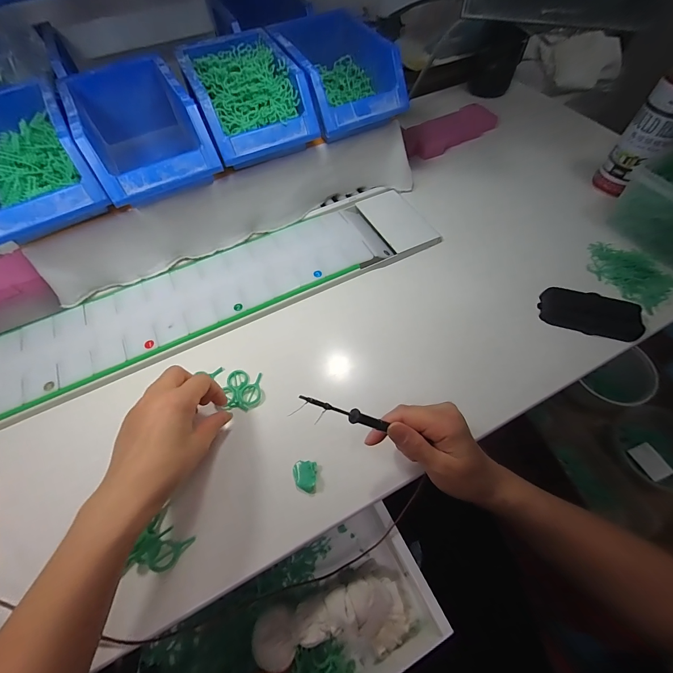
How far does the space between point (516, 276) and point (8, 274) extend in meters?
0.77

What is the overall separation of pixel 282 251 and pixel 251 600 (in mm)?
429

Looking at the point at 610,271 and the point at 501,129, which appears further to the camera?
the point at 501,129

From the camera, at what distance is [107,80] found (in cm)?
40.2

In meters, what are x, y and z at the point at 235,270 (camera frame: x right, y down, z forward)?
(-0.140, -0.091, 0.454)

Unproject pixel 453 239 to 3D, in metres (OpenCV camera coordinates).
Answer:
(0.218, -0.181, 0.613)

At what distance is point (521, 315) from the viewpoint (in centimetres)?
55.5

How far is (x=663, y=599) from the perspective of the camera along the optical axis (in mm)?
272

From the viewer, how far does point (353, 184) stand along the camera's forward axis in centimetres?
53.3

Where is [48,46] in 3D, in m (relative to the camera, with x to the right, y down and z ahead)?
(-0.369, -0.372, 0.420)

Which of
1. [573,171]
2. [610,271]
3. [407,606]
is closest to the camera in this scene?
[407,606]

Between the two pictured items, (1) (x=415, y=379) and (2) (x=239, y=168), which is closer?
(2) (x=239, y=168)

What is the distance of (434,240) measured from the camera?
49.3cm

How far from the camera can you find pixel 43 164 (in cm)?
36.0

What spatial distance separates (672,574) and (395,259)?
1.384 ft

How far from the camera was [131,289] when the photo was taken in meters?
0.45

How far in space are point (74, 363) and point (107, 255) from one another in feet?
0.46

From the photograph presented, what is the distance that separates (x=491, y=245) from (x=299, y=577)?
0.58 m

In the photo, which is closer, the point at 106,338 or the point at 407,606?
the point at 407,606

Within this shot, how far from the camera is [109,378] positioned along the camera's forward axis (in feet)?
1.27

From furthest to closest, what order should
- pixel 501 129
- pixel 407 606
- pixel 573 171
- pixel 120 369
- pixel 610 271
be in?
pixel 501 129
pixel 573 171
pixel 610 271
pixel 120 369
pixel 407 606

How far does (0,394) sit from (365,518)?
0.45m

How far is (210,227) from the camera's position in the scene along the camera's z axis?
45.8 centimetres
